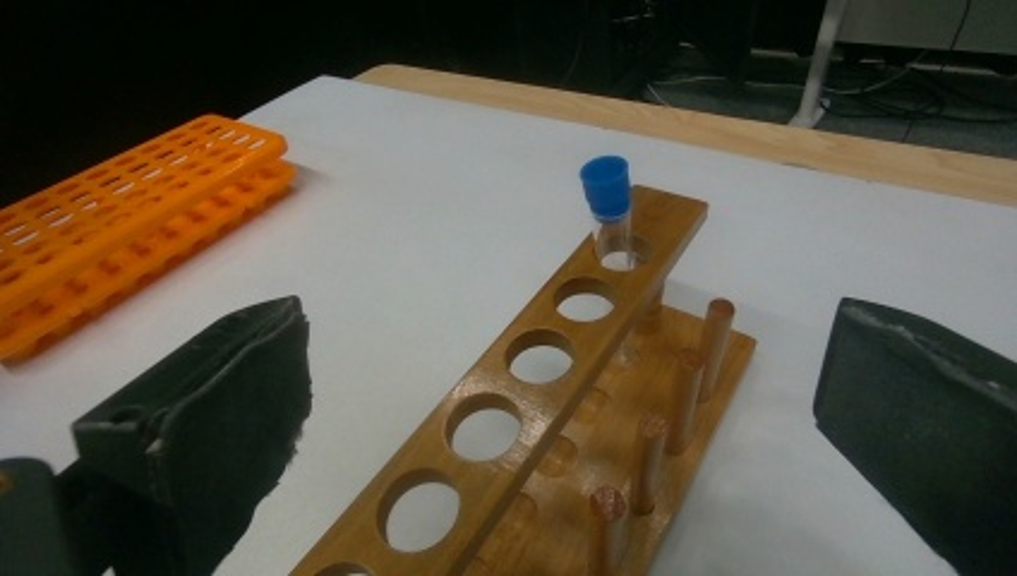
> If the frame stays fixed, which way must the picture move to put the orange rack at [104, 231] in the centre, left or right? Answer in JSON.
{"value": "right"}
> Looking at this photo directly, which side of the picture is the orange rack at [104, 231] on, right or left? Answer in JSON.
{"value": "left"}
